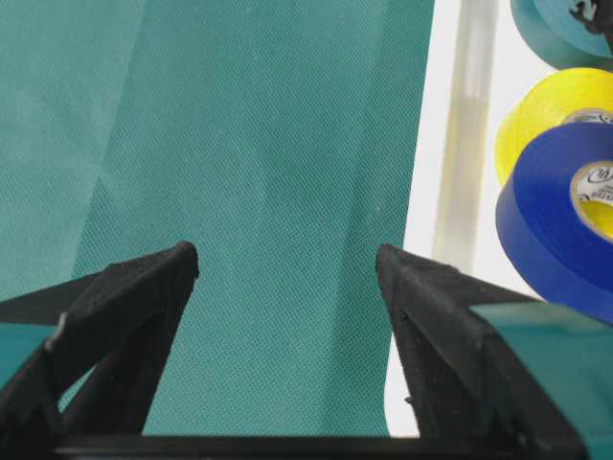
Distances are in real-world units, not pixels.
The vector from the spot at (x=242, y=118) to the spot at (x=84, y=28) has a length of 7.9 cm.
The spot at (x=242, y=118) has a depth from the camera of 26.7 cm.
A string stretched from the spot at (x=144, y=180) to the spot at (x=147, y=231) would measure 2.2 cm.
